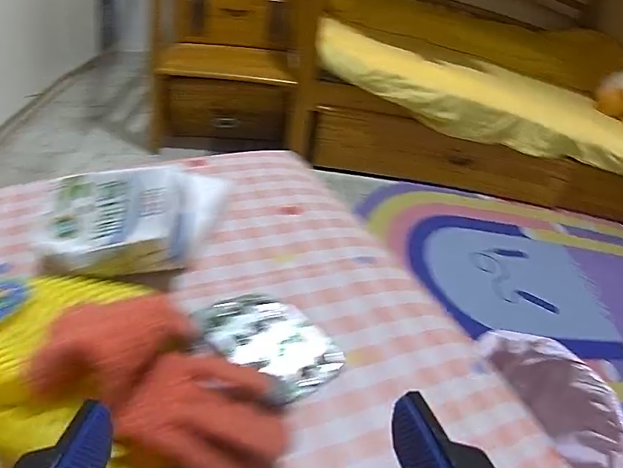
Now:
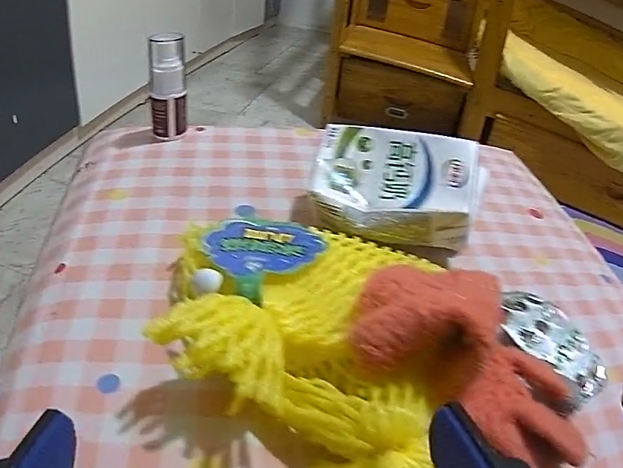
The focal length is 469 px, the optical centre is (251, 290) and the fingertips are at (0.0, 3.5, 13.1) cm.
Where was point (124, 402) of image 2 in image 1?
out of view
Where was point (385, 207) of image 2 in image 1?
[95, 246]
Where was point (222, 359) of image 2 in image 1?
out of view
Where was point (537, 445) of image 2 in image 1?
[217, 445]
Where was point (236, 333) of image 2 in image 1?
out of view
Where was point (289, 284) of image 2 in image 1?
out of view
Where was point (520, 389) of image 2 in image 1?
[190, 396]
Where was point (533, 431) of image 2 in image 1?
[206, 433]
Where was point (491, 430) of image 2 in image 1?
[149, 439]
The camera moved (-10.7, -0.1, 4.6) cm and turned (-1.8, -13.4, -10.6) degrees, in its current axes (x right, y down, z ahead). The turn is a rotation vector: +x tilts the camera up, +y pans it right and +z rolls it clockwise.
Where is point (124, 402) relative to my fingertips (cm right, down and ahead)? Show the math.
Same point in image 1: out of view, so can't triangulate
Depth by eye ≈ 21.2 cm
Right of the camera ≈ -6.0 cm
Down from the camera ≈ 5.3 cm
Offset = (right, down, depth) - fingertips = (-6.0, 5.3, 21.2) - (0.0, 3.5, 13.1) = (-6.0, 1.8, 8.1) cm
Is that point where the fingertips would close? no
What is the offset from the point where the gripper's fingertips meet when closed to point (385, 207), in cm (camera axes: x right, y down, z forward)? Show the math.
Same point in image 1: (95, 246)
Lens distortion: too large to triangulate
Depth by eye ≈ 27.7 cm
Right of the camera ≈ 8.2 cm
Down from the camera ≈ -5.1 cm
Offset = (right, down, depth) - fingertips = (8.2, -5.1, 27.7) - (0.0, 3.5, 13.1) = (8.2, -8.6, 14.6) cm
Is that point where the fingertips would close? no
